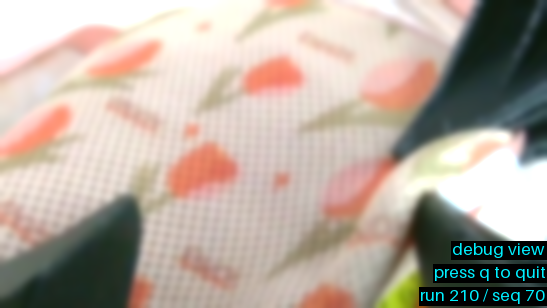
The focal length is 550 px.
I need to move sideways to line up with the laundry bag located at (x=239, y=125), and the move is 1.3 centimetres to the left.
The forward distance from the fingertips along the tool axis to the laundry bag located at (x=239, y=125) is 4.0 centimetres.
